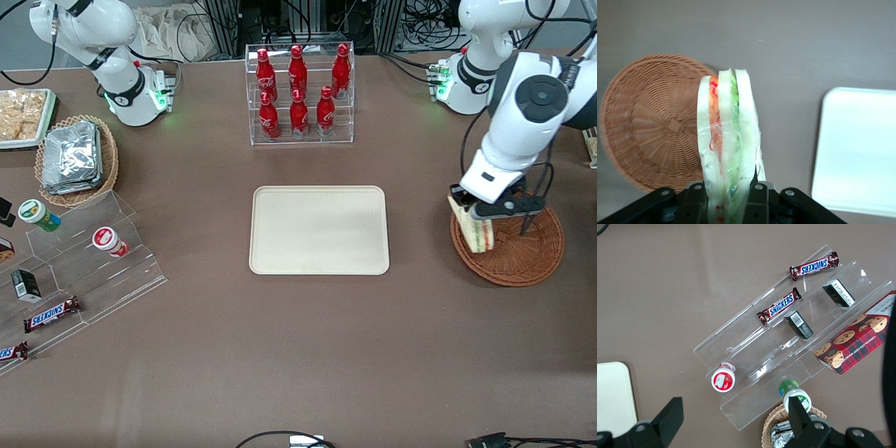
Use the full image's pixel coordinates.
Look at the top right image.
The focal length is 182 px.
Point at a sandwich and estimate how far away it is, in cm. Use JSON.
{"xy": [728, 140], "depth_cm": 13.0}
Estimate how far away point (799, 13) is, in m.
0.36
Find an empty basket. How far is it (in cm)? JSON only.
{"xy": [653, 135], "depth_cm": 40.2}
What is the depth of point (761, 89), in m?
0.38
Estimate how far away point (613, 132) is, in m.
0.38
